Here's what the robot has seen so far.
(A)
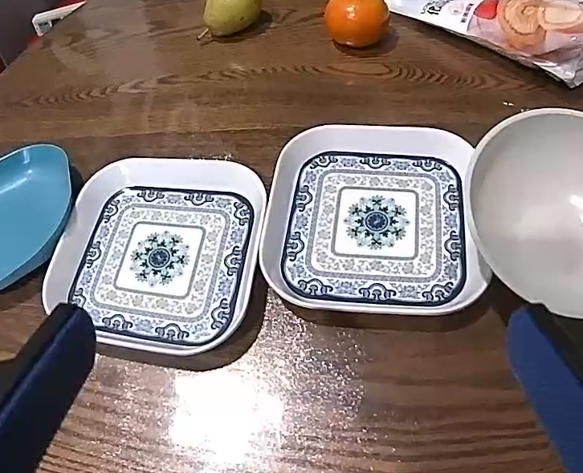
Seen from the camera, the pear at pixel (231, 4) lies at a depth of 44.3 cm.
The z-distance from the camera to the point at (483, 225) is 29.2 cm.
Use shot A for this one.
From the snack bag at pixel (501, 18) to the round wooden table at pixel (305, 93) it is 19.6 cm.
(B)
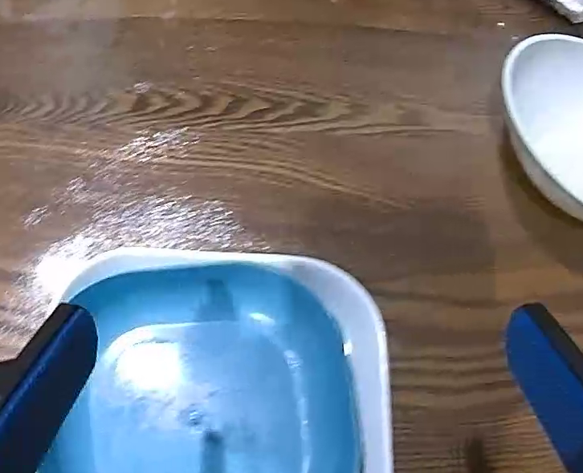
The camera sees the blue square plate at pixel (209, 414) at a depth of 20.5 cm.
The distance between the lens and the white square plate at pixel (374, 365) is 20.4 cm.
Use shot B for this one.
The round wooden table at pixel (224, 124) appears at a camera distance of 28.7 cm.
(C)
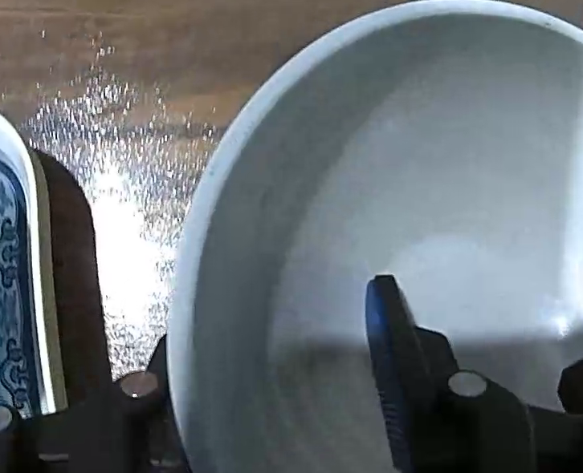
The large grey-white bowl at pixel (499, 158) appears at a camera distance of 12.9 cm.
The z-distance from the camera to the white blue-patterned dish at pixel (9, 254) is 14.2 cm.
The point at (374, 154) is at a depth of 12.0 cm.
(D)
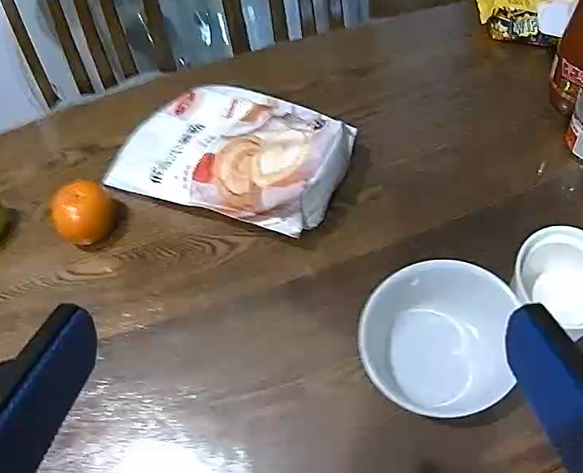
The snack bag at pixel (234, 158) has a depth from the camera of 42.6 cm.
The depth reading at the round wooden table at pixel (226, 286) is 41.4 cm.
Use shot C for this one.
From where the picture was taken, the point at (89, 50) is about 17.5 cm away.
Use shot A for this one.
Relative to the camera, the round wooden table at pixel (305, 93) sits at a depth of 41.9 cm.
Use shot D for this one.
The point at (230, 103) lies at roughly 49.6 cm from the camera.
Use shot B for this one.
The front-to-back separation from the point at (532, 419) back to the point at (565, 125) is 7.1 cm.
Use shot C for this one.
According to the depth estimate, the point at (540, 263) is 13.8 cm from the camera.
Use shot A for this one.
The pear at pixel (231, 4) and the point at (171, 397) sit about 36.2 cm from each other.
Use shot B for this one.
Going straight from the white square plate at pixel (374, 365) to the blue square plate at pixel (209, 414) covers 7.4 cm.
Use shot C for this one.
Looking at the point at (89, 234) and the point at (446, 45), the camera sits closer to the point at (446, 45).
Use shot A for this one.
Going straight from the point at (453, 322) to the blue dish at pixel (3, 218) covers 36.0 cm.
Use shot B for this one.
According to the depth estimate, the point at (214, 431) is 20.2 cm from the camera.
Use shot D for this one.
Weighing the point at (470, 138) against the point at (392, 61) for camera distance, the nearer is the point at (470, 138).
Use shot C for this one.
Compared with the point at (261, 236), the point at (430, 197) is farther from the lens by 3.1 cm.
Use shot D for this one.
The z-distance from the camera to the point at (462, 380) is 34.1 cm.
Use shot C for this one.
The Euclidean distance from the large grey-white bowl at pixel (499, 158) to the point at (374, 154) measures 3.9 cm.
